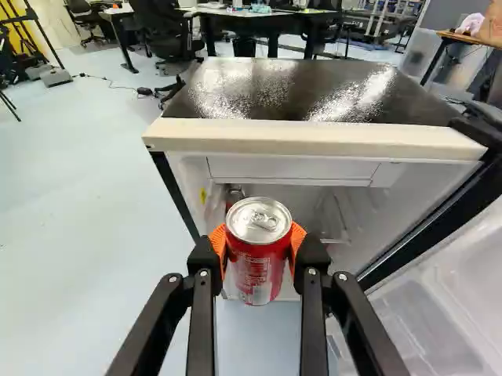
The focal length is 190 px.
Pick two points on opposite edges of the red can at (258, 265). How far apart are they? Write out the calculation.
Actual size: about 11.2 cm
Endpoints: (258, 197), (258, 305)
Size in pixels = 305 - 197 = 108 px
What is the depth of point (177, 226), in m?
1.06
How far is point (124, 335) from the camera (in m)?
0.72
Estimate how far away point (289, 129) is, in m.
0.24
